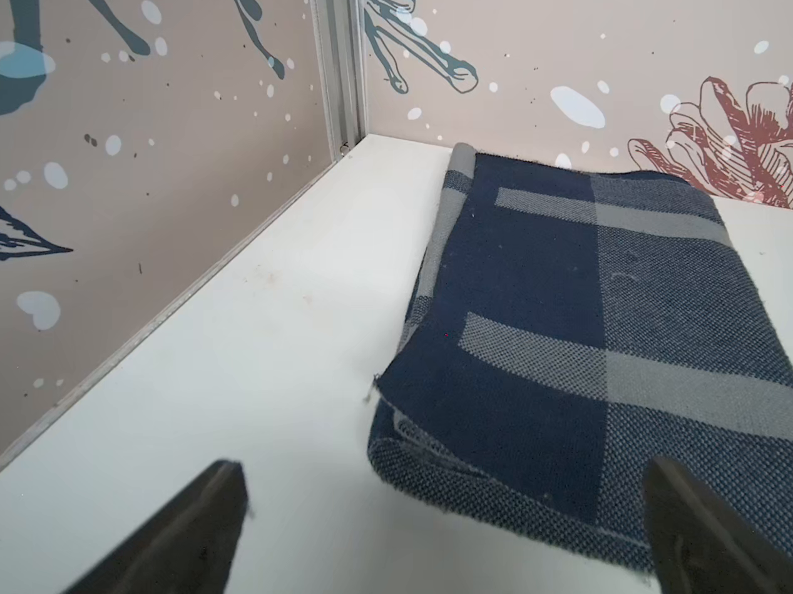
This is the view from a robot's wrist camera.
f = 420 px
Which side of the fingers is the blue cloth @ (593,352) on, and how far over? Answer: right by 8.1 cm
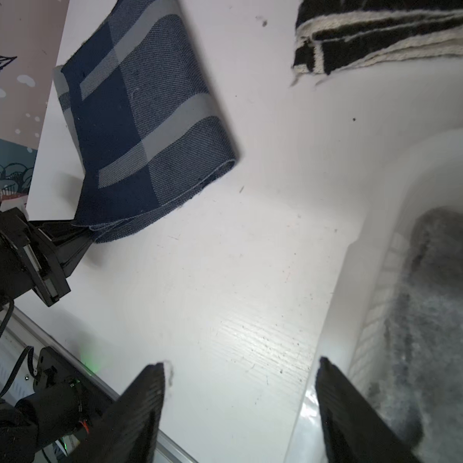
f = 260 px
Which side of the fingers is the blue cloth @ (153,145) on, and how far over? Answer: left by 10.6 cm
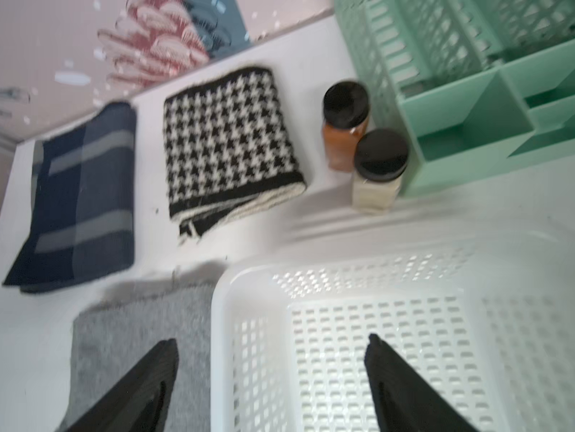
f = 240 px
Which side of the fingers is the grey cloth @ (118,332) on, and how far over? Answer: left by 18.8 cm
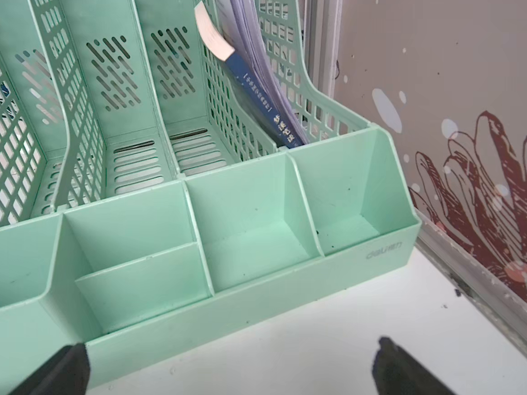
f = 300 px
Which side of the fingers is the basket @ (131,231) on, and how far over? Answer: left by 7.0 cm
